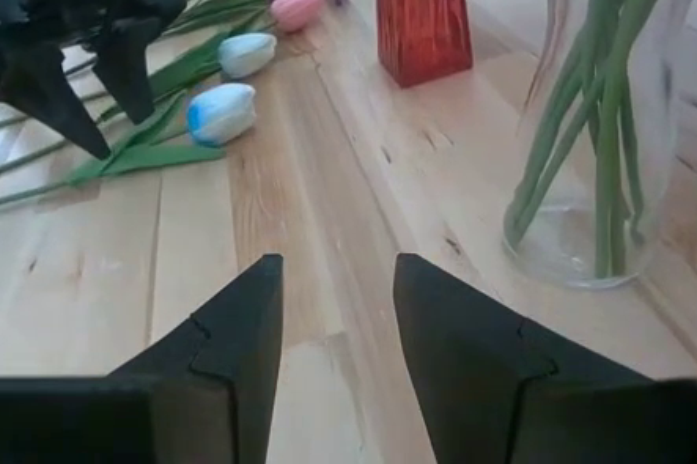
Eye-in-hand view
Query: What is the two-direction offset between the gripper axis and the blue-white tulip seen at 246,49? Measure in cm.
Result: left by 4.5 cm, up by 1.5 cm
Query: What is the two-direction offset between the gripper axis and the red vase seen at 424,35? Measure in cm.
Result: right by 7.5 cm, up by 3.0 cm
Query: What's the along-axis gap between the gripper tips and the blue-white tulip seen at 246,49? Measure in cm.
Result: 30.6 cm
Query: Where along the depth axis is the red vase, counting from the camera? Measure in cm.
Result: 32.8 cm
